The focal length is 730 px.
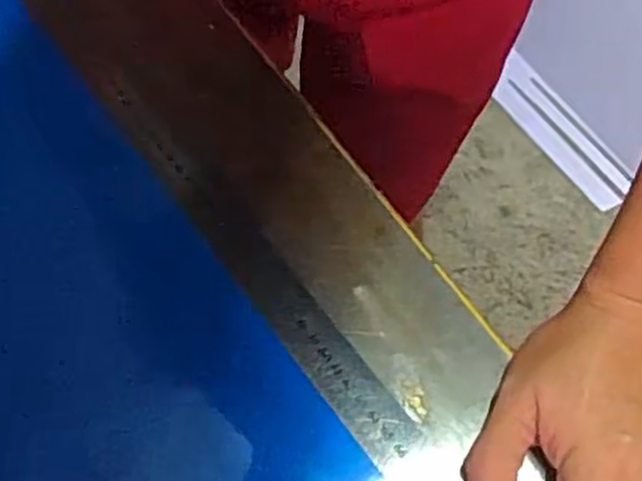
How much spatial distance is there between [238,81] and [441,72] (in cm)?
17.2

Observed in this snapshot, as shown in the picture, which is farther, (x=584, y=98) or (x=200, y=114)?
(x=584, y=98)

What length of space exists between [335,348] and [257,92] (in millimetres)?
175

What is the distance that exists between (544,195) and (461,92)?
0.814 meters

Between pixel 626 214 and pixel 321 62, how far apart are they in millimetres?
264

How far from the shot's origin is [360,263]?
1.288ft

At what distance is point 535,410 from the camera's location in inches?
12.62

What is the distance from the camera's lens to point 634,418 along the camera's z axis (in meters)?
0.311

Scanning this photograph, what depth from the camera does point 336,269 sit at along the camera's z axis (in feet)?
1.281

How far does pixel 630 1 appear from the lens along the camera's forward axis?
1325 mm

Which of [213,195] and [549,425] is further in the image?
[213,195]

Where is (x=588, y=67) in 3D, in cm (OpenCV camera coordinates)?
(44.3, -28.1, 131.9)

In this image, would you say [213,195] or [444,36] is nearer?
[213,195]

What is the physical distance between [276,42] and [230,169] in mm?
144

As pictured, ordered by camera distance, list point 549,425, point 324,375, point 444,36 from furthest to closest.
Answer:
point 444,36, point 324,375, point 549,425

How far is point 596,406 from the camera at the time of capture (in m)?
0.314

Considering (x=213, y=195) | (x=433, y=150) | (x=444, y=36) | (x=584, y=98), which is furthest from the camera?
(x=584, y=98)

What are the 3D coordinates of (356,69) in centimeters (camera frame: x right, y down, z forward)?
(2.3, -11.7, 53.7)

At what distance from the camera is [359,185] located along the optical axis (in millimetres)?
418

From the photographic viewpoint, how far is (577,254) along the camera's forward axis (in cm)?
127.2

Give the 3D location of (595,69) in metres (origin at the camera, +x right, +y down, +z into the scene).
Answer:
(0.453, -0.277, 1.318)

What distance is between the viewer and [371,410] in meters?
0.345

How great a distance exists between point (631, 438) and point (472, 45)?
1.069 ft
